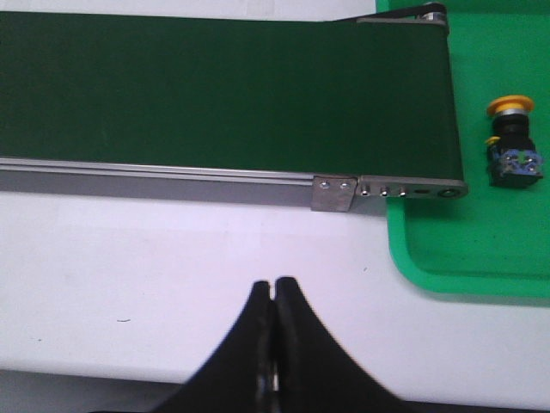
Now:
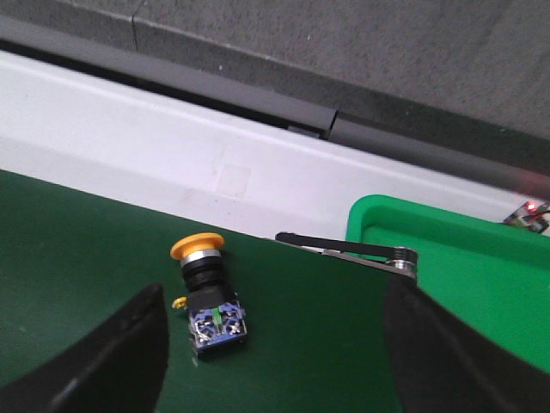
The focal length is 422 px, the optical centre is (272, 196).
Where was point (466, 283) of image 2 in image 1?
[499, 40]
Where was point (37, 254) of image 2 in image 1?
[116, 65]
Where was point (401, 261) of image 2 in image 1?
[432, 14]
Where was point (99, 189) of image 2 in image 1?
hidden
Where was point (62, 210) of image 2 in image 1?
[124, 30]
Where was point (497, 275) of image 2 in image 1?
[529, 28]
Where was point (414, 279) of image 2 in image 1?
[445, 25]
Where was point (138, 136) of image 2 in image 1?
out of view
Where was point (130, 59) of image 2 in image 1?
out of view
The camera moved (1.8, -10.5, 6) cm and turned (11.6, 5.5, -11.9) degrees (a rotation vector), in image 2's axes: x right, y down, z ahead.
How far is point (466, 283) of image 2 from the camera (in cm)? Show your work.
Same point in image 1: (499, 40)
Lens distortion: small
Without the rotation = (499, 40) rotated by (-11.6, -5.5, 11.9) degrees = (458, 177)
Shift in y = 177 − 283 = -106 px
Pixels from centre = 177 − 196 = -19 px
Depth = (focal length × move down − pixels from centre × move ahead) / shift = (422 × (-10.5) − (-19) × 6) / (-106) = (-4431 − (-114)) / (-106) = -4317 / (-106) = 40.7 cm
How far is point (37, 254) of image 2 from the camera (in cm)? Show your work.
Same point in image 1: (116, 65)
Lens distortion: small
Without the rotation = (116, 65) rotated by (-11.6, -5.5, 11.9) degrees = (99, 118)
Shift in y = 118 − 254 = -136 px
Pixels from centre = 118 − 196 = -78 px
Depth = (focal length × move down − pixels from centre × move ahead) / shift = (422 × (-10.5) − (-78) × 6) / (-136) = (-4431 − (-468)) / (-136) = -3963 / (-136) = 29.1 cm
